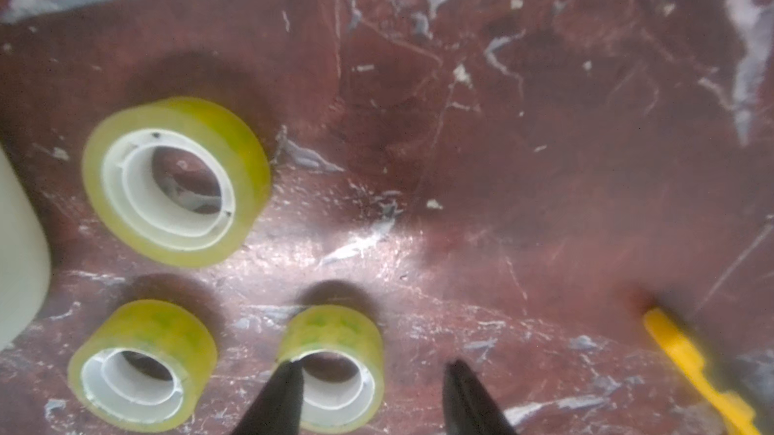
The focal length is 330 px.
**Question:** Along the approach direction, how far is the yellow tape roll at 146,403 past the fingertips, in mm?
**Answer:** 17

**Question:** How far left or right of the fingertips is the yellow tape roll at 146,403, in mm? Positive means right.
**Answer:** -89

